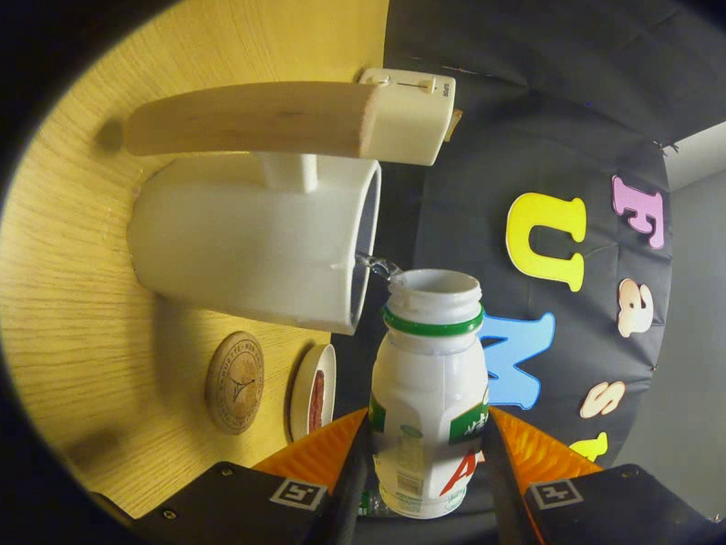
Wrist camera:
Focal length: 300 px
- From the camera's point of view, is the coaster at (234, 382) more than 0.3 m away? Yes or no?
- No.
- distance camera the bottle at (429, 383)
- Around 9.8 cm.
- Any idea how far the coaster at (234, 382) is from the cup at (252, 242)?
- Around 17.2 cm.
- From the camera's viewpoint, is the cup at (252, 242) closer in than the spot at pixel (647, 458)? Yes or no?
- Yes.
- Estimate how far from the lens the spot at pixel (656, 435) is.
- Around 74.8 cm.
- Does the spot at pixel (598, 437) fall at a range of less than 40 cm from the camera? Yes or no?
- No.
